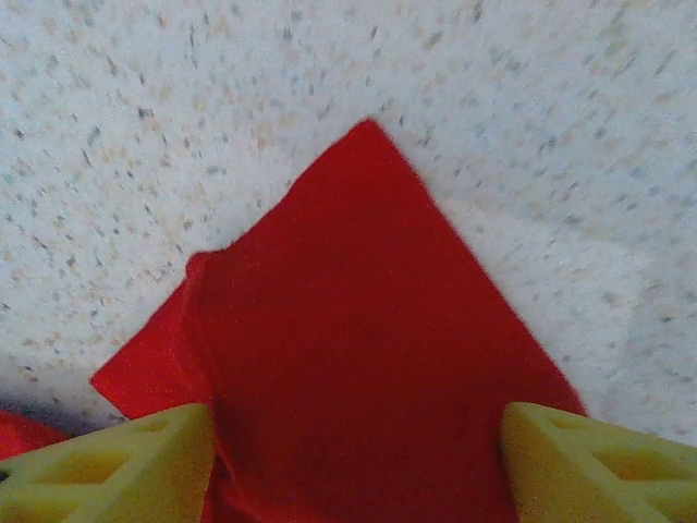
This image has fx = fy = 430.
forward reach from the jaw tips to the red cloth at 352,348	0.9 in
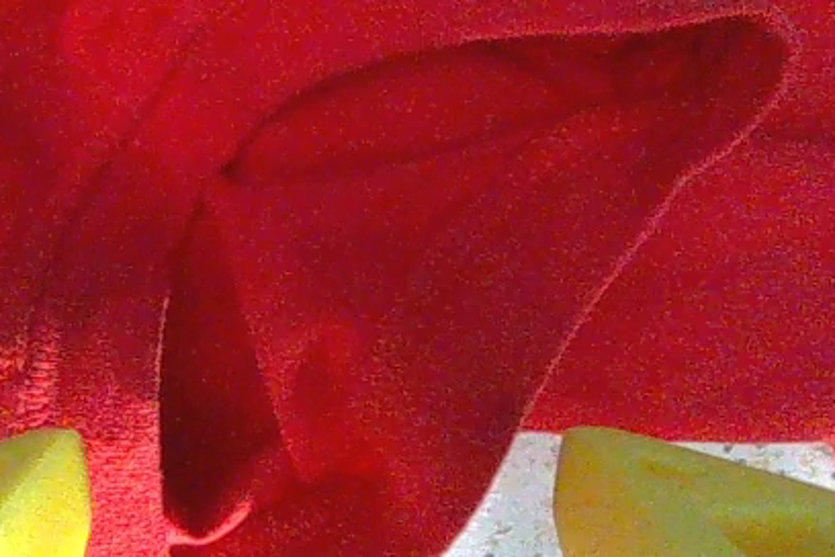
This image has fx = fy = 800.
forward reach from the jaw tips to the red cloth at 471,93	2.5 in
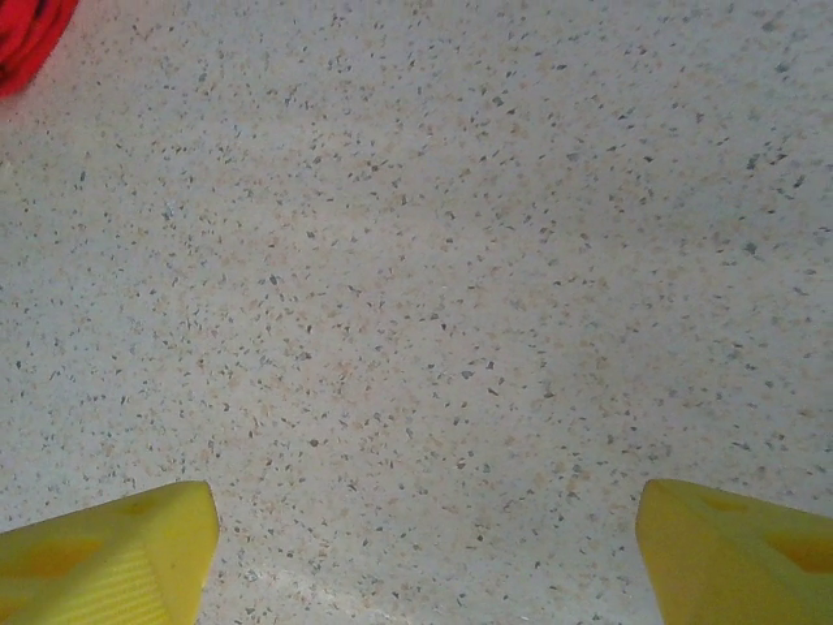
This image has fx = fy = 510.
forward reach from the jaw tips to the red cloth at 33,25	9.9 in
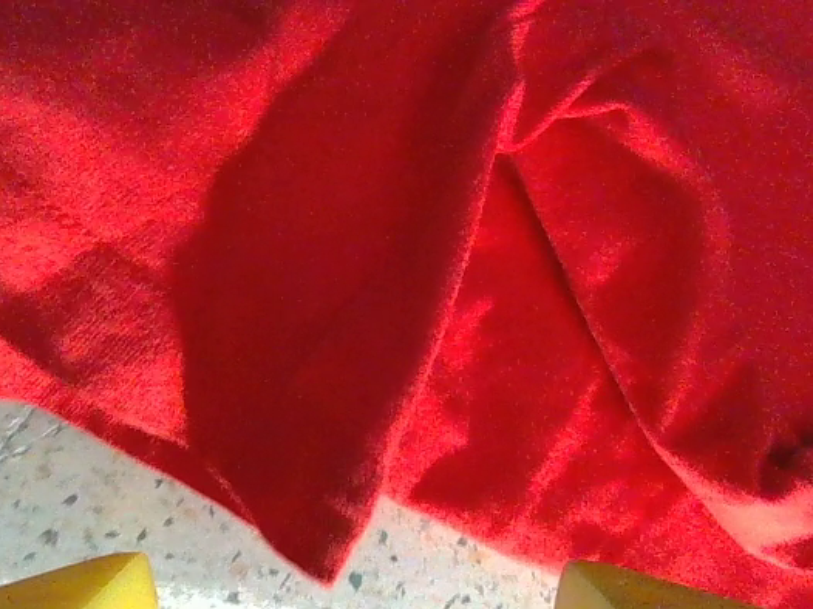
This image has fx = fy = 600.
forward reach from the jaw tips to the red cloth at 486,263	2.3 in
